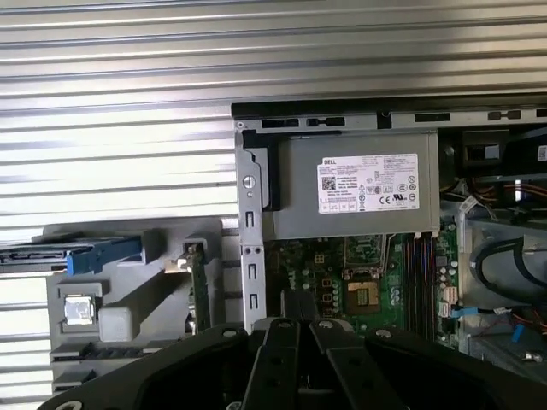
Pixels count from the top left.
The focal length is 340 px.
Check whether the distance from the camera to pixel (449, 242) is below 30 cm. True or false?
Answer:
False.
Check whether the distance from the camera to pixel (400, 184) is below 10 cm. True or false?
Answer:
False.
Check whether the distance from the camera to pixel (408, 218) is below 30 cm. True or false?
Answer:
True.
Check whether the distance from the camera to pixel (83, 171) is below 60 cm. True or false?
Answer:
True.
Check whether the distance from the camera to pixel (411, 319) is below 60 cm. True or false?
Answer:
True.
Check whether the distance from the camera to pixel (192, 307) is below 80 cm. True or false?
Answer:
True.
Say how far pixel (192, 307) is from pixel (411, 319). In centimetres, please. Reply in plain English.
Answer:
It comes to 25.9 cm.
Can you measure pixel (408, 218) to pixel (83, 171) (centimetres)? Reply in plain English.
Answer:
roughly 37.3 cm
